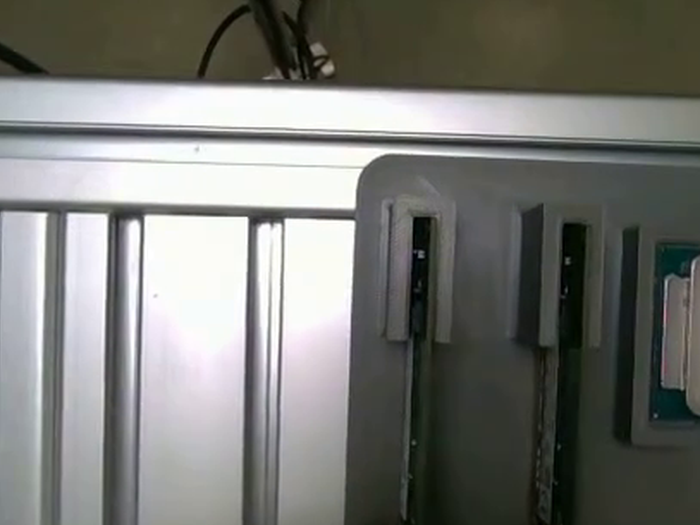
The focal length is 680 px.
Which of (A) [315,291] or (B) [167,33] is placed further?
(B) [167,33]

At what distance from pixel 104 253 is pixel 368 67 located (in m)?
0.93

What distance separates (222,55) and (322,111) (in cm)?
93.8

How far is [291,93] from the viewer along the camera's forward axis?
196 mm

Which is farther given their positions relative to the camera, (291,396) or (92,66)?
(92,66)

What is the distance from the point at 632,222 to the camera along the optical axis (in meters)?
0.18

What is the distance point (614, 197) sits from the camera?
18.2 centimetres

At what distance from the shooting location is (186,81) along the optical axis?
0.20m

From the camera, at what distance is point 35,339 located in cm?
19.6

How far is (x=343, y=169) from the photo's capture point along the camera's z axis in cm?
19.5

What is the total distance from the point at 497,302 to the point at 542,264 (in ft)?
0.07

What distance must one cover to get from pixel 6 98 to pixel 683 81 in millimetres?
1097

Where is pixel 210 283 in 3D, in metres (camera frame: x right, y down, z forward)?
(-0.040, 0.006, 0.196)

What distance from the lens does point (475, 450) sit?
0.18 metres

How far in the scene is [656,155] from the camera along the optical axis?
195 millimetres

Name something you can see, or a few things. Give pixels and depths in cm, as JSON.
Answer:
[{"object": "pale rail", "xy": [339, 119], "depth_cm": 19.5}, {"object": "ribbed aluminium table", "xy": [81, 438], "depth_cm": 19.4}, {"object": "grey holder tray", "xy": [509, 508], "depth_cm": 17.7}, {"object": "ram", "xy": [415, 405], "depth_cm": 17.3}]

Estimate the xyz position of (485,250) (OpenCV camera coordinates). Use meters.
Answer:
(0.036, -0.003, 0.181)
